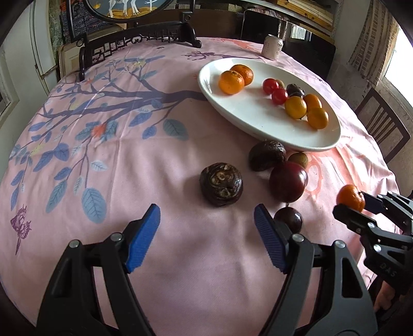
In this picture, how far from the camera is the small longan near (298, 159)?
About 154 mm.

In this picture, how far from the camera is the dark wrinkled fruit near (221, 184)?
About 131 mm.

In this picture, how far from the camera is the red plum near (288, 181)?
About 128 mm.

